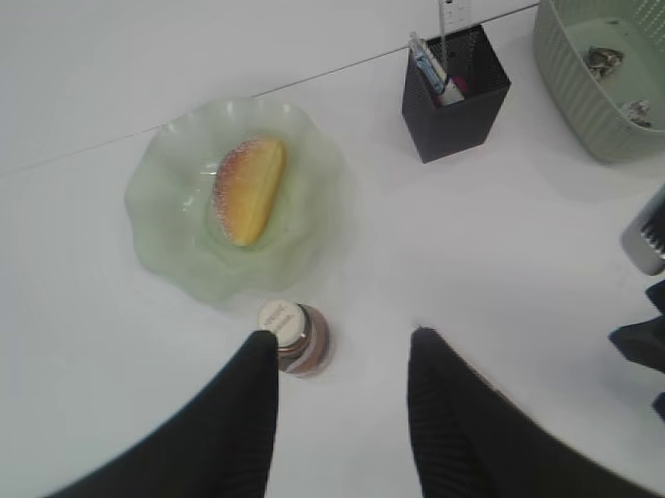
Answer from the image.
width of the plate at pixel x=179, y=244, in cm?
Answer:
I'd say 20.9 centimeters.
